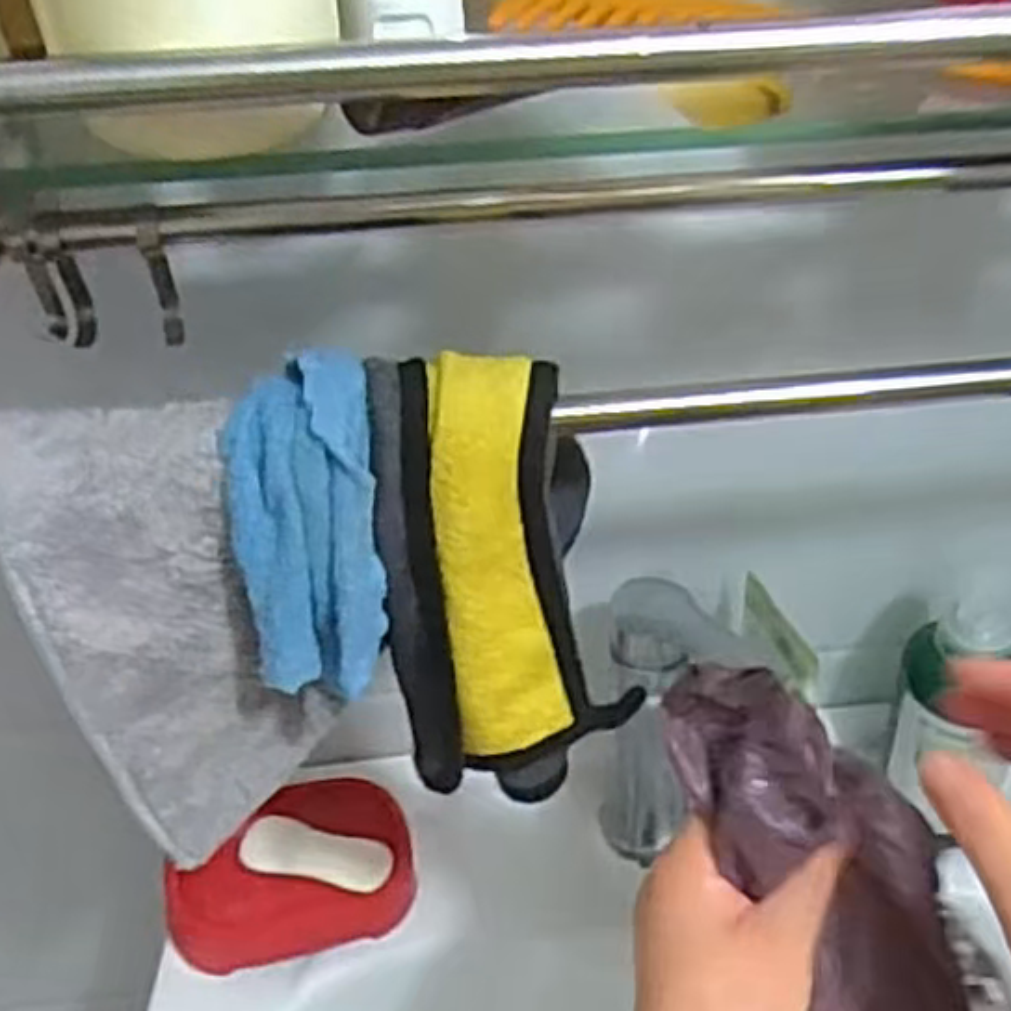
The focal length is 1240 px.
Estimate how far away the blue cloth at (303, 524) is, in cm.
43.0
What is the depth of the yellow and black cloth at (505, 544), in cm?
45.2
